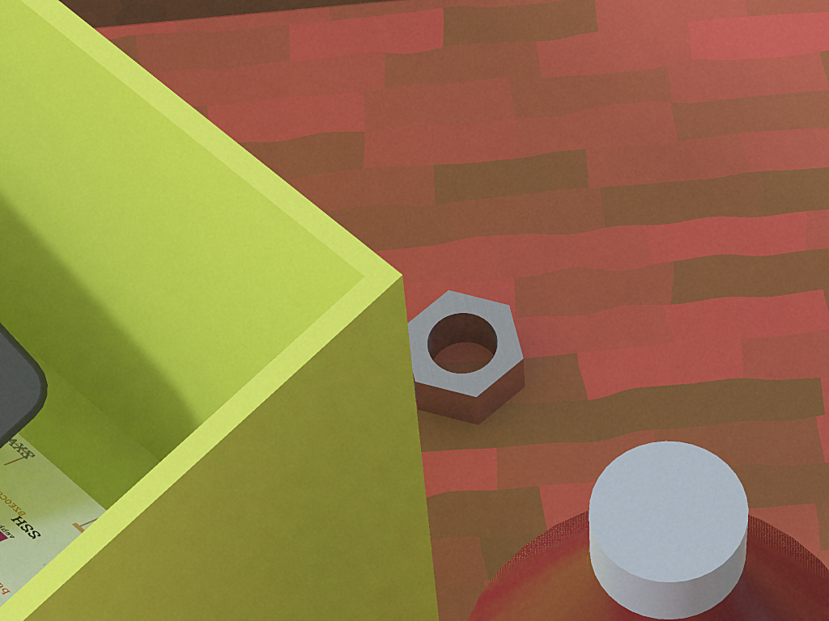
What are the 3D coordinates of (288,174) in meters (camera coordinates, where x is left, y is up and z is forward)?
(0.038, 0.042, 1.087)

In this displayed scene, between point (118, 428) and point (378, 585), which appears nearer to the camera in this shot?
point (378, 585)

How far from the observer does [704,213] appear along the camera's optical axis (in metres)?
1.07

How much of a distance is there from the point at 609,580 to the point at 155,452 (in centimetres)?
37.4

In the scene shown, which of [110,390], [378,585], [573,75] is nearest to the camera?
[378,585]

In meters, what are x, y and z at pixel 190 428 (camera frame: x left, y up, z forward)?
(0.062, -0.033, 0.989)

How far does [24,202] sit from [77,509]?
84 mm

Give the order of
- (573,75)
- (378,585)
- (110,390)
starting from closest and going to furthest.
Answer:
1. (378,585)
2. (110,390)
3. (573,75)

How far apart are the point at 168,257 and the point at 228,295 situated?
0.02m

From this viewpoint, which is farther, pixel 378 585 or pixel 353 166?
pixel 353 166

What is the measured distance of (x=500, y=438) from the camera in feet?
3.40

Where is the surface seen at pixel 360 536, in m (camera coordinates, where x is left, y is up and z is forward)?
(0.013, -0.056, 0.884)

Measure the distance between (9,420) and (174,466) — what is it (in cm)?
14.1

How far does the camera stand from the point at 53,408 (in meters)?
1.04

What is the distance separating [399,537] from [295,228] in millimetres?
116

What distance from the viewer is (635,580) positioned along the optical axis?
0.67 meters

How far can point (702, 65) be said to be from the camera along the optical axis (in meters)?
1.10

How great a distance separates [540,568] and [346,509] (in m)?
0.15

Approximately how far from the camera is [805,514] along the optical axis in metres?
1.02

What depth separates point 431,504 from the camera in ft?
3.37

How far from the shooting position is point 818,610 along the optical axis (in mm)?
720

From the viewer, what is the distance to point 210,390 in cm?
95.2

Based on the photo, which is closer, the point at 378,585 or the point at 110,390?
the point at 378,585
